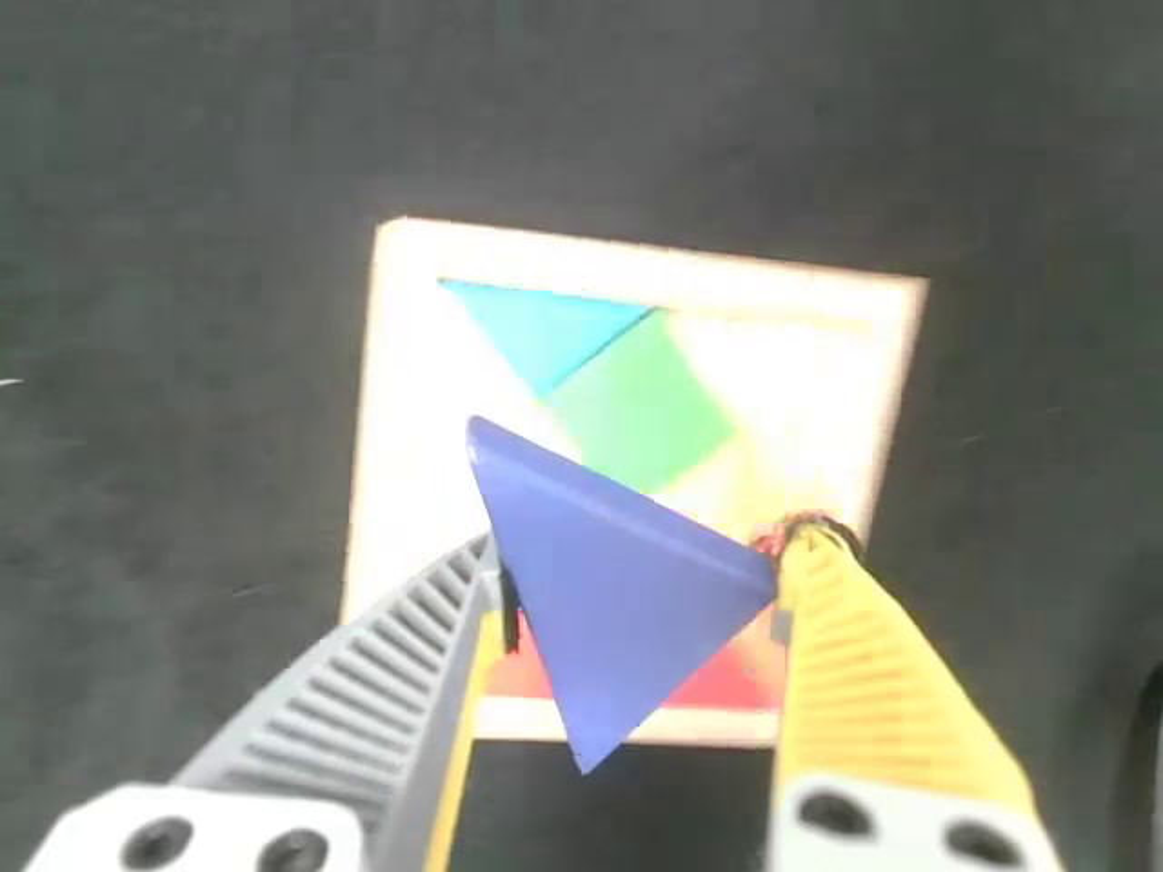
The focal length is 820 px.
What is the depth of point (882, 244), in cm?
18.6
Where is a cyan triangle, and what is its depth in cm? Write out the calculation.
Pixel: (547, 335)
Edges: (534, 390), (546, 293)
Span in the image = √((546 - 534)² + (390 - 293)²) = 98 px
Actual span ≈ 2.2 cm
Depth = focal length × actual span / span in the image = 820 × 2.2 / 98 = 18.4 cm
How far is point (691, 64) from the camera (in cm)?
17.3
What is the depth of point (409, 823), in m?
0.079
